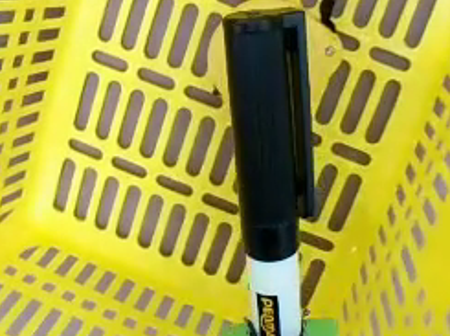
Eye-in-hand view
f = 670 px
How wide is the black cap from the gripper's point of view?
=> 14 millimetres
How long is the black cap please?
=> 47 millimetres
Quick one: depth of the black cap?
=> 115 millimetres
